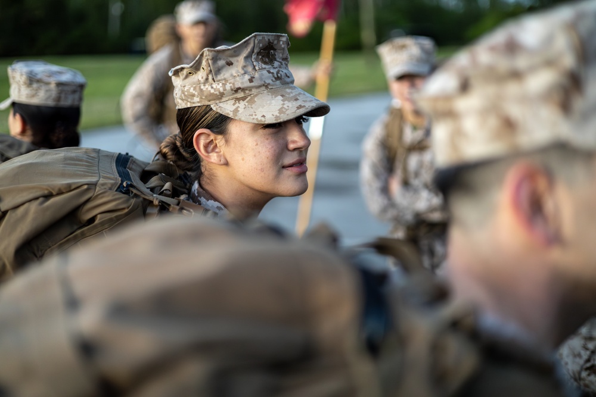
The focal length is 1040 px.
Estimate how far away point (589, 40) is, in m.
1.26
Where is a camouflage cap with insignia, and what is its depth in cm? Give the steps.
Location: (246, 82)
Endpoints: (170, 72), (328, 106)
Apparent size = sqrt((328 - 170)^2 + (106 - 72)^2) = 162 px
Real size ≈ 27.7 cm
Distance from the camera = focal length * real size / apparent size = 1040 * 27.7 / 162 = 177.8 cm
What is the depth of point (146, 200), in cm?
167.7
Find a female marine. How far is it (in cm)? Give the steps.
Location: (241, 126)
Endpoints: (237, 217), (248, 37)
Apparent size = sqrt((248 - 237)^2 + (217 - 37)^2) = 180 px
Real size ≈ 31.1 cm
Distance from the camera = focal length * real size / apparent size = 1040 * 31.1 / 180 = 179.7 cm
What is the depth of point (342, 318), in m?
1.23
